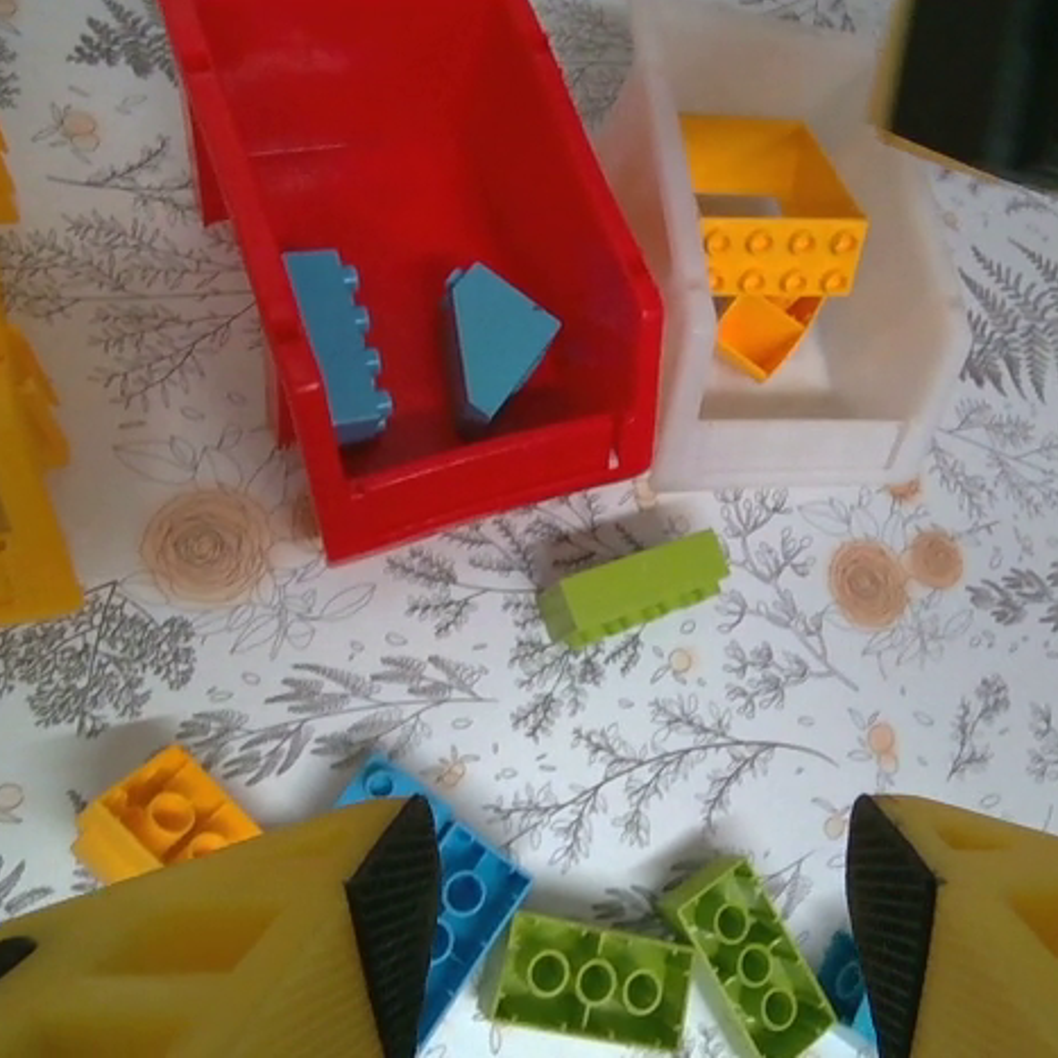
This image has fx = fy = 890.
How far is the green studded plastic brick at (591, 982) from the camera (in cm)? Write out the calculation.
Actual span ≈ 6.6 cm
Opposite edges: (489, 962), (687, 1001)
Apparent span = √((687 − 489)² + (1001 − 962)²) = 202 px
Depth = focal length × actual span / apparent span = 890 × 6.6 / 202 = 29.1 cm
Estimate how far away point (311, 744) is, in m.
0.287
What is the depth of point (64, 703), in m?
0.265
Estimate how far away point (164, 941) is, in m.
0.068
